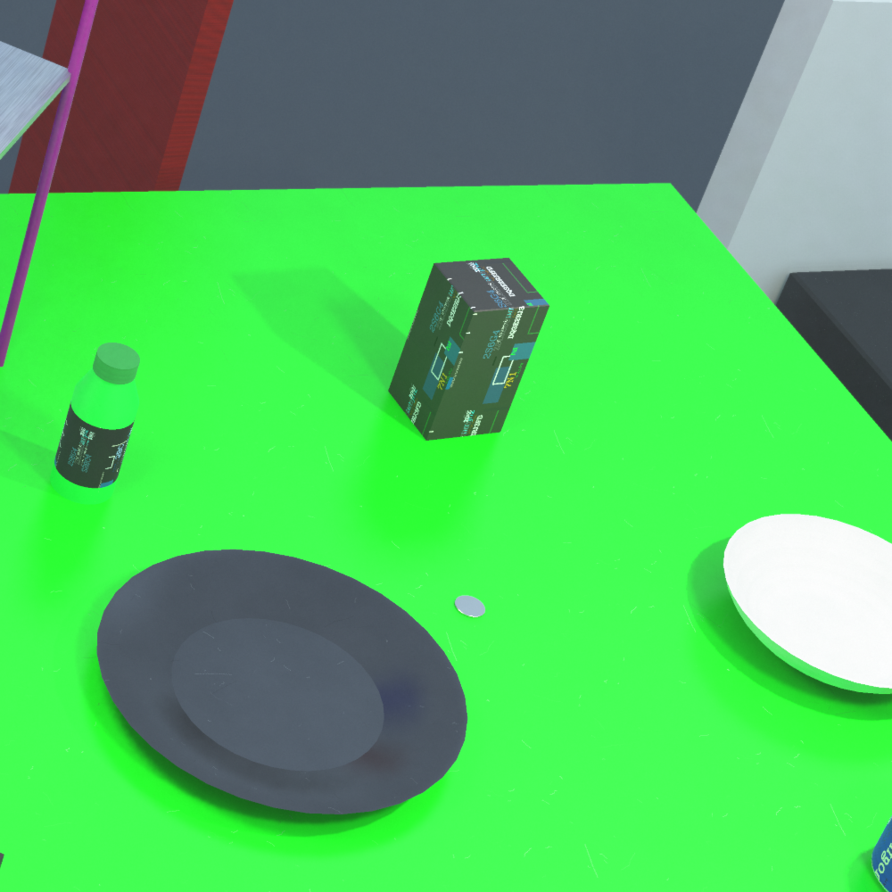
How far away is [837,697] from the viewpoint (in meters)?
2.070

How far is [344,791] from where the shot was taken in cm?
181.5

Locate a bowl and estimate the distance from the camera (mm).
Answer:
(817,597), 2155 mm

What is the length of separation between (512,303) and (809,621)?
1.061 ft

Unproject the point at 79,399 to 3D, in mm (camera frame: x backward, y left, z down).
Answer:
(-1946, 249, -32)

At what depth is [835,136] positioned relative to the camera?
344.1 cm

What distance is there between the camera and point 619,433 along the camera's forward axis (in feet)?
7.406

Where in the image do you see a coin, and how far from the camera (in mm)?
(469,607), 2022 mm

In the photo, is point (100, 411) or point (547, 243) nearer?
point (100, 411)

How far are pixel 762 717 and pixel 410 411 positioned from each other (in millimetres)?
368

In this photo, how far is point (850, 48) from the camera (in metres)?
3.352

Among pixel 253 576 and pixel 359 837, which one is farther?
pixel 253 576

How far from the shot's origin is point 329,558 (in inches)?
79.57

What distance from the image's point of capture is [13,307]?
205.2 cm

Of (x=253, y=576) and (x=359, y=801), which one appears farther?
(x=253, y=576)

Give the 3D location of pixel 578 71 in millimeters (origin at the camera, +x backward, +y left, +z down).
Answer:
(-4285, -199, -561)

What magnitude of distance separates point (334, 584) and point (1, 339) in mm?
315

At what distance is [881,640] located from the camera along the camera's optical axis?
2.136 metres

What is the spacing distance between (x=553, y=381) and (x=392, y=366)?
0.139 m
